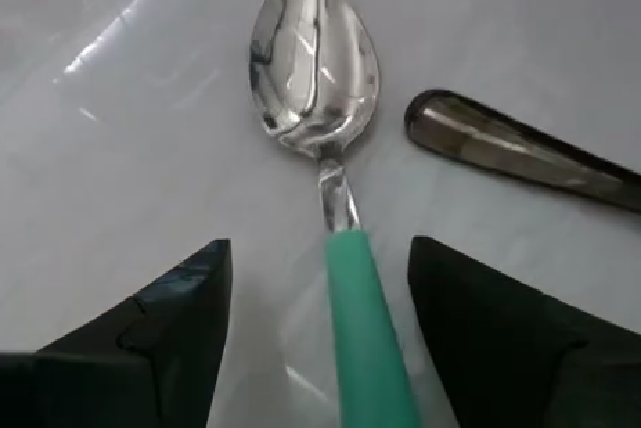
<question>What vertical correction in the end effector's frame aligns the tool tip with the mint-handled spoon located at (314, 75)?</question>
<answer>up 4.1 centimeters</answer>
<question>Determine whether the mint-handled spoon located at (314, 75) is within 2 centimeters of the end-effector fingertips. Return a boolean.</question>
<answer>false</answer>
